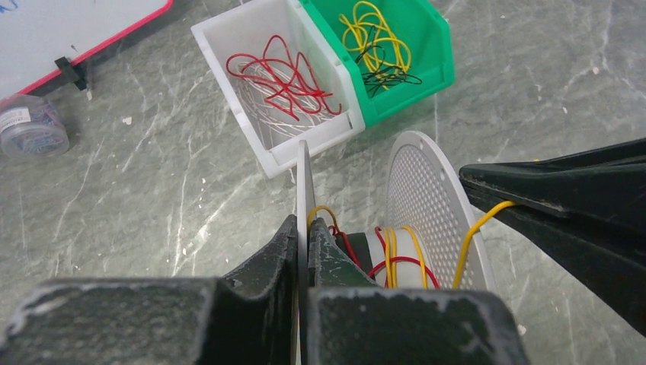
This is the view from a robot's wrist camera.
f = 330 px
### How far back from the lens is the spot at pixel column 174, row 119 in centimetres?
~41.2 centimetres

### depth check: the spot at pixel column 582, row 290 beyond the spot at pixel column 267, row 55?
no

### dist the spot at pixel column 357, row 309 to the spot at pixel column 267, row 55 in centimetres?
~42.9 centimetres

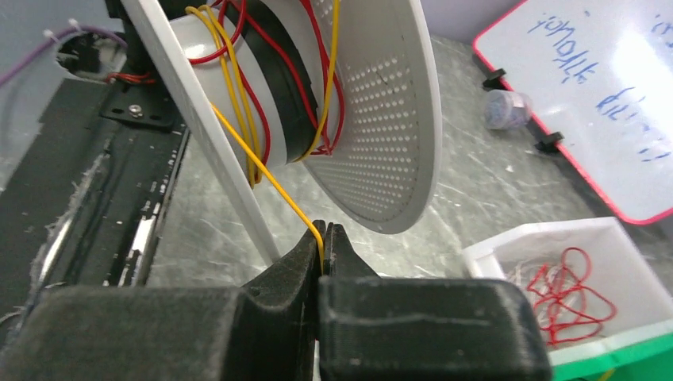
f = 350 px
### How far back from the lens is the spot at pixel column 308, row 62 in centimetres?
~14.3 centimetres

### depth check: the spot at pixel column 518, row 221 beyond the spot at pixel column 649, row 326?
yes

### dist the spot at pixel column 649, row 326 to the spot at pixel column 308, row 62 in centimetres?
~38.5 centimetres

